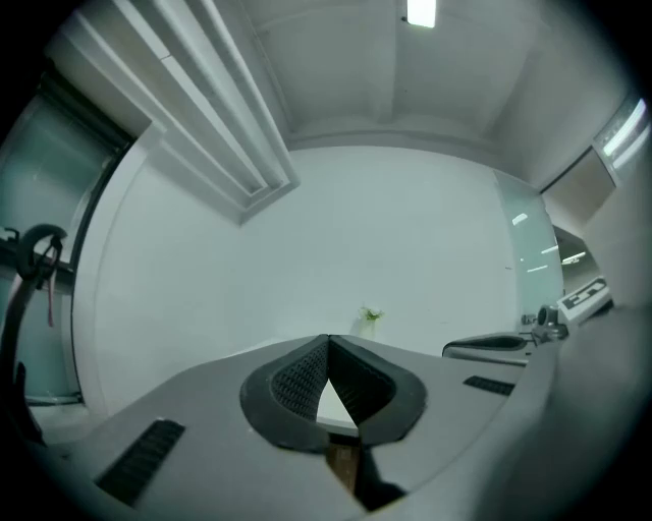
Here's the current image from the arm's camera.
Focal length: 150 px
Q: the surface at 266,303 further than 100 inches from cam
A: no
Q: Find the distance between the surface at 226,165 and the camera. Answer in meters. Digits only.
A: 1.026
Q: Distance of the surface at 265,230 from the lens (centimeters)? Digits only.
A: 125.0
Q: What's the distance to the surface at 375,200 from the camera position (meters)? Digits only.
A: 1.115
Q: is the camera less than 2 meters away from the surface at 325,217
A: yes
